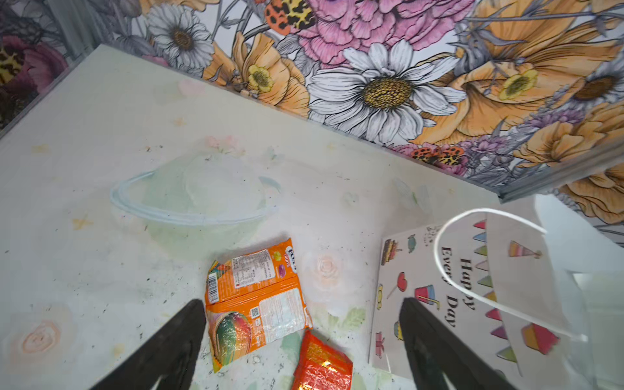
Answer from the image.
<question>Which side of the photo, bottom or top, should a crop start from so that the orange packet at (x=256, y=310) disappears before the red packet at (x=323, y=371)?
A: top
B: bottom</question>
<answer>A: top</answer>
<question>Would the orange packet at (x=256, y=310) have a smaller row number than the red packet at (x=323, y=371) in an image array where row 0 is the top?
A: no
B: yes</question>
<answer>B: yes</answer>
